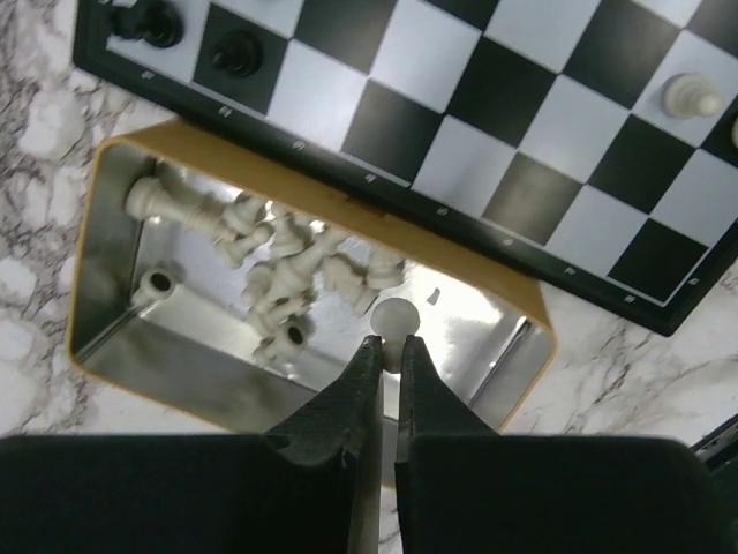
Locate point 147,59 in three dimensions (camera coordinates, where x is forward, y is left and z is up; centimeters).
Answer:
(20.1, 8.5, 8.4)

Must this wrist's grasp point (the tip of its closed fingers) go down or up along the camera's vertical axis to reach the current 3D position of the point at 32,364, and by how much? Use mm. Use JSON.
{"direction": "down", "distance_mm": 30}

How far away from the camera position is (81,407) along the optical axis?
0.32 metres

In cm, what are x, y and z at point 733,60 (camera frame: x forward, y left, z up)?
(16.8, -13.2, 7.9)

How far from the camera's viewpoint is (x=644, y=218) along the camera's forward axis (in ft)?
0.65

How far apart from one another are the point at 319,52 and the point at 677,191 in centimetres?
15.1

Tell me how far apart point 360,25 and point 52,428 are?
0.998 feet

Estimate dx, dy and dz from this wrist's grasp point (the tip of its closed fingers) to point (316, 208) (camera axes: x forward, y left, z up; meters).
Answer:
(0.040, 0.027, 0.046)

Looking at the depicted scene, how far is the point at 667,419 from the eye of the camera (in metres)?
0.26

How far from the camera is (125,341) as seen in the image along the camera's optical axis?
259 millimetres

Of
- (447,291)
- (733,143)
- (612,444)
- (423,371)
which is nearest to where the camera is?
(612,444)

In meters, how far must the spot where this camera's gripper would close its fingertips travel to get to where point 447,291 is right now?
0.10

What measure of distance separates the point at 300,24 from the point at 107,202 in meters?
0.10

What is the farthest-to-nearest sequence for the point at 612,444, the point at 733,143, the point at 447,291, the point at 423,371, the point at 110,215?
the point at 447,291, the point at 110,215, the point at 733,143, the point at 423,371, the point at 612,444

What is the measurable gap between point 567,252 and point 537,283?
0.086 ft

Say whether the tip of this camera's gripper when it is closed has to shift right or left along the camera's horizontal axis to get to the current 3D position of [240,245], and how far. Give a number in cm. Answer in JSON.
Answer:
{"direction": "left", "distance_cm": 6.6}

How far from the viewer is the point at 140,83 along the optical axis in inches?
8.12

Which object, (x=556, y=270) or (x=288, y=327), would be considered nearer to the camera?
(x=556, y=270)

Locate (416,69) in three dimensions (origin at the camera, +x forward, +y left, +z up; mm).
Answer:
(187, -18, 78)

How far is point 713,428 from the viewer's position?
0.26 metres

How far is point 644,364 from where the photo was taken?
9.72 inches

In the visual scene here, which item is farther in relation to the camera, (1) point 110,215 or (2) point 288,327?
(2) point 288,327

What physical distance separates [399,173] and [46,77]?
0.16 m

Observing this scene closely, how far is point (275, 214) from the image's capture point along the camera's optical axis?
0.23 meters

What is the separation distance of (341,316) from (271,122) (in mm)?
100

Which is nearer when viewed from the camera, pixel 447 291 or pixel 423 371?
pixel 423 371

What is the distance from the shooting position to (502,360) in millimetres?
252
